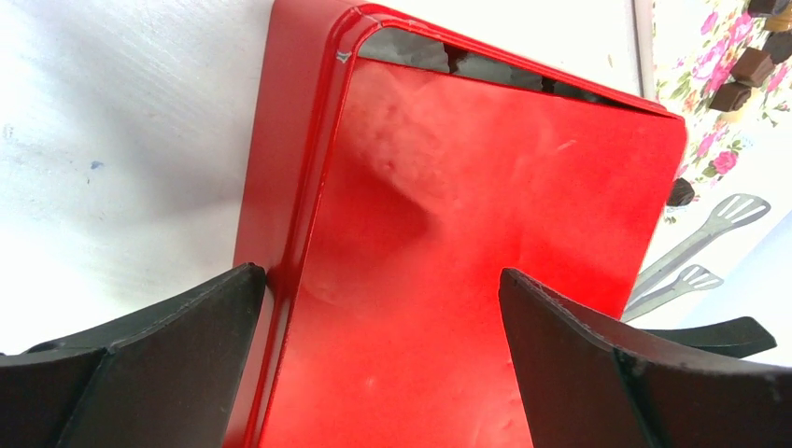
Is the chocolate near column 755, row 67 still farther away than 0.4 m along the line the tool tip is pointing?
no
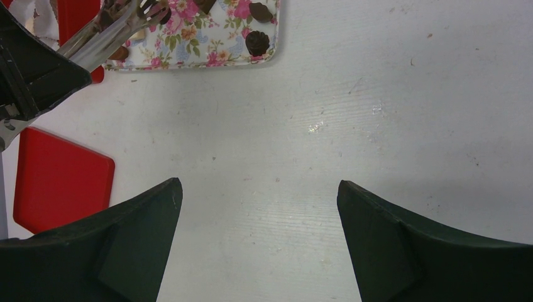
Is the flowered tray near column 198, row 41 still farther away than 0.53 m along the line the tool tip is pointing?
no
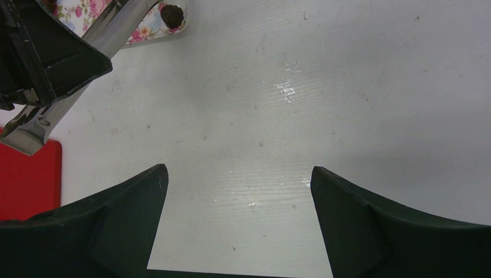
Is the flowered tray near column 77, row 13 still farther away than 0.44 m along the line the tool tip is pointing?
no
